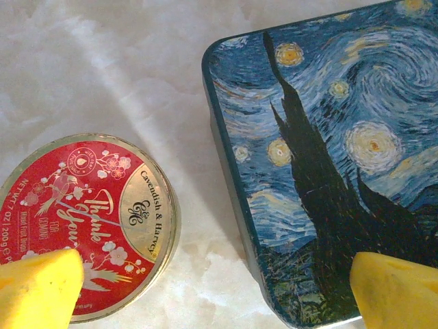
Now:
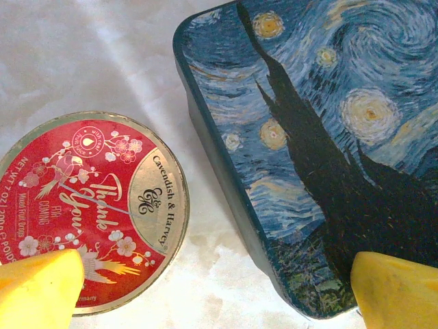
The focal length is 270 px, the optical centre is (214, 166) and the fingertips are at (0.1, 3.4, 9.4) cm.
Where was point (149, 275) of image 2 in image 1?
[140, 282]
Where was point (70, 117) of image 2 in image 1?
[64, 140]
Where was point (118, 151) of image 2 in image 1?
[108, 169]
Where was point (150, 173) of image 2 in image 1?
[139, 187]
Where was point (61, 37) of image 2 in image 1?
[58, 67]
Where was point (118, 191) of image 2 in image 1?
[109, 205]
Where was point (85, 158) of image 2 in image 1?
[80, 177]
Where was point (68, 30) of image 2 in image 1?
[64, 60]
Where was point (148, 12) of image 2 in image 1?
[135, 40]
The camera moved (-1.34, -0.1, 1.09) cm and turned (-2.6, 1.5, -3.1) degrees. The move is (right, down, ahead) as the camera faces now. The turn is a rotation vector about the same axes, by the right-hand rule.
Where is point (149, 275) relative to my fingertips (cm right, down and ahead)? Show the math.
Match in image 1: (140, 282)
Lens distortion: small
With the camera's turn undone = (140, 282) rotated by (2.6, -1.5, 3.1) degrees = (128, 264)
Disparity in x = 128 - 149 = -21 px
Pixels from centre = 128 - 214 = -86 px
Depth = (focal length * move right - pixels from centre * move ahead) / disparity = (270 * (-1.34) - (-86) * 1.09) / (-21) = (-361.8 - (-93.74)) / (-21) = -268.06 / (-21) = 12.8 cm
Right of the camera = (x - centre x) * depth / focal length = (149 - 214) * 12.8 / 270 = -3.1 cm
Down from the camera = (y - centre y) * depth / focal length = (275 - 166) * 12.8 / 270 = 5.2 cm
From the fingertips = (right, down, depth) - fingertips = (-3.1, 5.2, 12.8) - (0.1, 3.4, 9.4) = (-3.2, 1.8, 3.4) cm
Between the fingers? no
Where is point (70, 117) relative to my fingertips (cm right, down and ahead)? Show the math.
Match in image 1: (64, 140)
Lens distortion: small
With the camera's turn undone = (64, 140) rotated by (2.6, -1.5, 3.1) degrees = (56, 119)
Disparity in x = 56 - 70 = -14 px
Pixels from centre = 56 - 214 = -158 px
Depth = (focal length * move right - pixels from centre * move ahead) / disparity = (270 * (-1.34) - (-158) * 1.09) / (-14) = (-361.8 - (-172.22)) / (-14) = -189.58 / (-14) = 13.5 cm
Right of the camera = (x - centre x) * depth / focal length = (70 - 214) * 13.5 / 270 = -7.2 cm
Down from the camera = (y - centre y) * depth / focal length = (117 - 166) * 13.5 / 270 = -2.5 cm
From the fingertips = (right, down, depth) - fingertips = (-7.2, -2.5, 13.5) - (0.1, 3.4, 9.4) = (-7.3, -5.9, 4.1) cm
Between the fingers? no
